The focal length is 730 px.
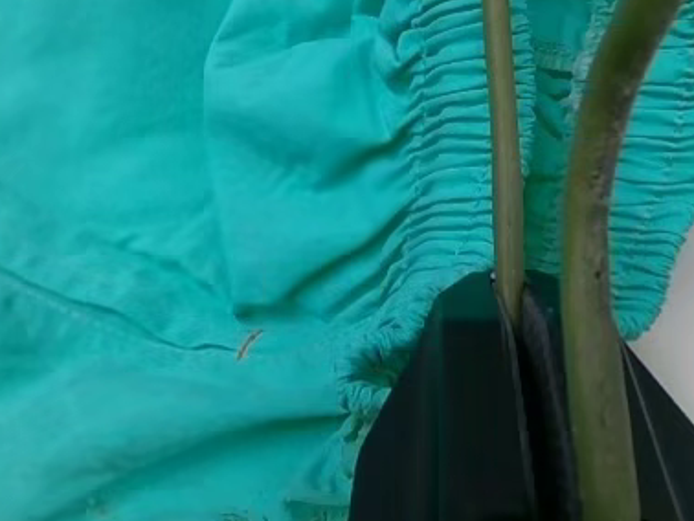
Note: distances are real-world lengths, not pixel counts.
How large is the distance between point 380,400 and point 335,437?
0.011 m

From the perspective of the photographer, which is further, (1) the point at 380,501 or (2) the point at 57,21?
(2) the point at 57,21

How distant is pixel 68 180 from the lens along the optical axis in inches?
5.52

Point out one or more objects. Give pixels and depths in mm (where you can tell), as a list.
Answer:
- waistband [441,61]: 109 mm
- wire [494,41]

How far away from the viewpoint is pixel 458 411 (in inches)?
2.56

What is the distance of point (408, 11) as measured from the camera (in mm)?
113

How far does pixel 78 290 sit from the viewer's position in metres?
0.133

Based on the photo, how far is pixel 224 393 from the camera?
0.113m

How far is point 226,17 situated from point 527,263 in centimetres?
7.3

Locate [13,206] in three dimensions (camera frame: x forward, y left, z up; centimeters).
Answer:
(14.2, 6.2, 1.0)

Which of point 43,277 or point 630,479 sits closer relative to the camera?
point 630,479

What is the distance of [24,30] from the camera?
0.487 ft

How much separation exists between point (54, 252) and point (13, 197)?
0.050 ft

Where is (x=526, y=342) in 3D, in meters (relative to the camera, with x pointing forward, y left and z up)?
(0.077, -0.020, -0.009)

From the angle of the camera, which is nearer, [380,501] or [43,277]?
[380,501]

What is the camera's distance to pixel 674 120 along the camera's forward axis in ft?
0.331

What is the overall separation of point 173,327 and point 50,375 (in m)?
0.023

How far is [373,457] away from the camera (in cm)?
6.8
